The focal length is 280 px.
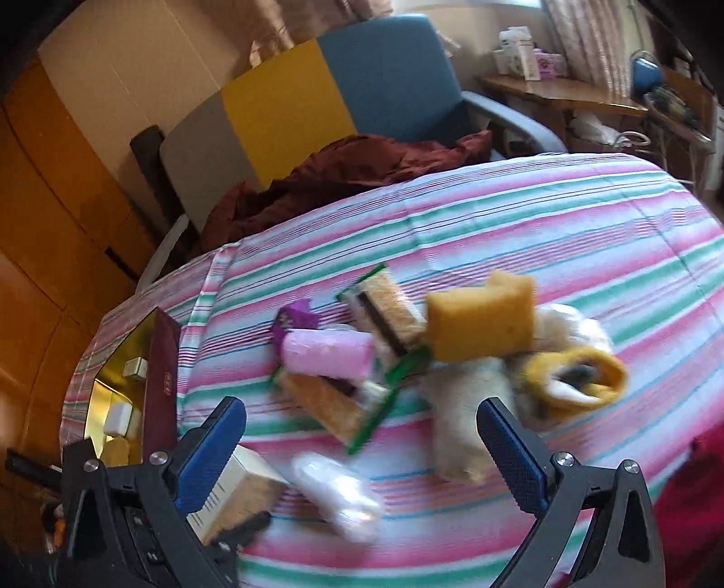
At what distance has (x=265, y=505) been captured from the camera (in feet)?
0.568

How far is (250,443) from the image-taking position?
22.7 cm

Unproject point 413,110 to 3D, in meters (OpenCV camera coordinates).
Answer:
(0.166, -0.649, 0.686)

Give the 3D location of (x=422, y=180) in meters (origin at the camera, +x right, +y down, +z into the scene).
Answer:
(0.094, -0.207, 0.381)

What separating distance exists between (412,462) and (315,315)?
154 mm

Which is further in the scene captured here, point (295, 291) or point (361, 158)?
point (361, 158)

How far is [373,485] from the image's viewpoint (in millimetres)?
175

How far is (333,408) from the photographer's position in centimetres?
20.5

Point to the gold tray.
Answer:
(113, 385)

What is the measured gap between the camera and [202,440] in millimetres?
75

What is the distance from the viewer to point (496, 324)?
0.163 metres

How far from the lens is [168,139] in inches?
29.15

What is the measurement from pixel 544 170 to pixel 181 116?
137.1cm

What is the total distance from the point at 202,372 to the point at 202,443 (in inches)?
10.81

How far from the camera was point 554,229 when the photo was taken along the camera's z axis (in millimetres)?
249

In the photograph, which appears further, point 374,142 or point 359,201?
point 374,142

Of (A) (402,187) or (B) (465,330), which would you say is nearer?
(B) (465,330)

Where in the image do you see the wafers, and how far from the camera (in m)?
(331, 403), 0.208 m

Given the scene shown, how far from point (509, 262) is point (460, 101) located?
772mm
